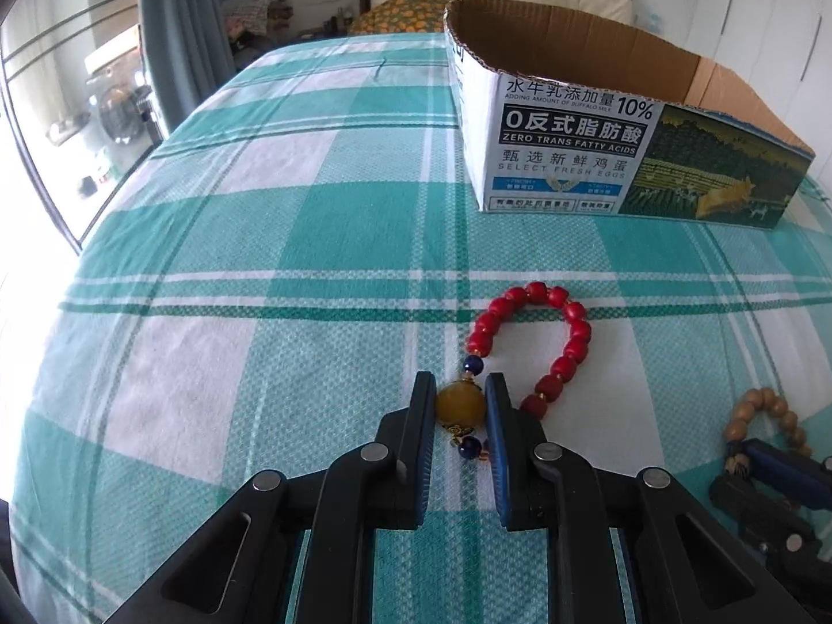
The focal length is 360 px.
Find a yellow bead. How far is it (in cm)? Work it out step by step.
Position in the image: (458, 402)
Edges: (458, 425), (462, 380)
Span in the image = √((462 - 458)² + (425 - 380)²) = 45 px
Physical span ≈ 1.5 cm
Distance = focal length · physical span / span in the image = 360 · 1.5 / 45 = 12.0 cm
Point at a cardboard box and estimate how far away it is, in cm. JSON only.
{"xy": [583, 113], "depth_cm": 14.3}
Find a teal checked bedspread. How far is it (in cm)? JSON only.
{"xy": [302, 251], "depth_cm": 16.6}
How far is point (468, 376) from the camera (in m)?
0.130
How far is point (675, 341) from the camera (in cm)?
14.6
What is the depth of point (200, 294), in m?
0.146
